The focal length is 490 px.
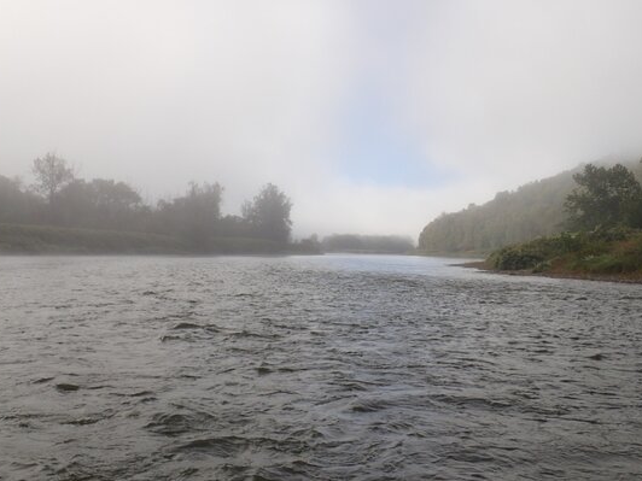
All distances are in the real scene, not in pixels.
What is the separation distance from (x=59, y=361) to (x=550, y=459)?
846 centimetres

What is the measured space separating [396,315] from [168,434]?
13.1 m

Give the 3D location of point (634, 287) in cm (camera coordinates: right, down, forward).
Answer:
(2061, 311, 3291)

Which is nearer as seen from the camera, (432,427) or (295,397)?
(432,427)

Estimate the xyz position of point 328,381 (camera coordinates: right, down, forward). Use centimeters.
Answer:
(13, 248, 859)

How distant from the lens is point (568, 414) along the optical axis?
280 inches

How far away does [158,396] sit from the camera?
735cm

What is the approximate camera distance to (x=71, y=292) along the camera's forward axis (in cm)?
2168

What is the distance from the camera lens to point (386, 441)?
231 inches

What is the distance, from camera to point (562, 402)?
775 centimetres

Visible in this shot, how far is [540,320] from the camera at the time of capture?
17653 millimetres

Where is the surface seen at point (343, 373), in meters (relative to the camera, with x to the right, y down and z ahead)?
(0.42, 2.52, 9.28)

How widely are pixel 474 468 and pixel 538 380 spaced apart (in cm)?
461

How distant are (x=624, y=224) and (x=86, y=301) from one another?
6001 cm

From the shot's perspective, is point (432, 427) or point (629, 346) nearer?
point (432, 427)

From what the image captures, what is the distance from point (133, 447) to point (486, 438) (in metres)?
4.18

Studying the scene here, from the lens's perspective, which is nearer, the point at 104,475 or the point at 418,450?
the point at 104,475

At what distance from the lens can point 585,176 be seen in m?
70.9

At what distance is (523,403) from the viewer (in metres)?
7.64

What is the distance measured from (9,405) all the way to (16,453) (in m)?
1.83

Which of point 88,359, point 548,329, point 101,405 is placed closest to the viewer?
point 101,405

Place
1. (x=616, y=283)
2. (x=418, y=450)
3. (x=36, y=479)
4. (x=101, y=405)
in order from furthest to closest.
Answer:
1. (x=616, y=283)
2. (x=101, y=405)
3. (x=418, y=450)
4. (x=36, y=479)

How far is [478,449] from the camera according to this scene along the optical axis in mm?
5706
